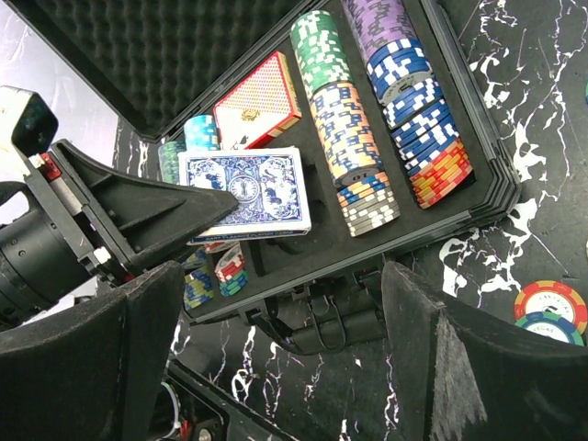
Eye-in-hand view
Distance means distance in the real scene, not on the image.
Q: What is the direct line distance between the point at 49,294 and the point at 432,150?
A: 9.9 in
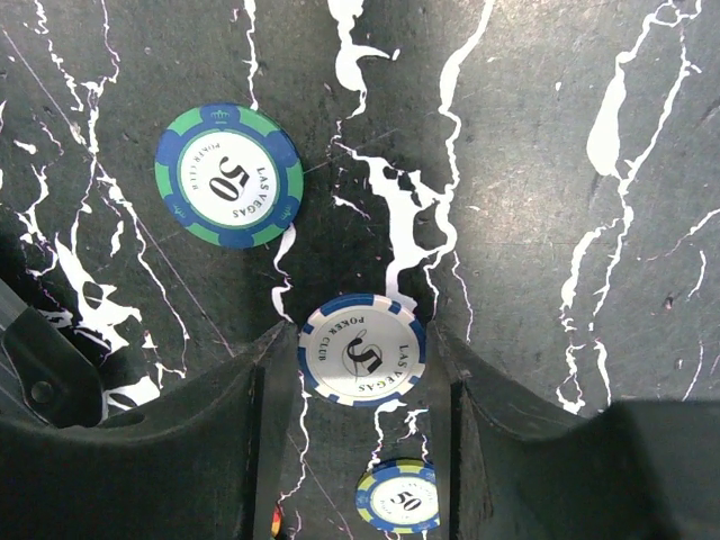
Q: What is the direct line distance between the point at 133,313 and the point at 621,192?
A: 6.0 in
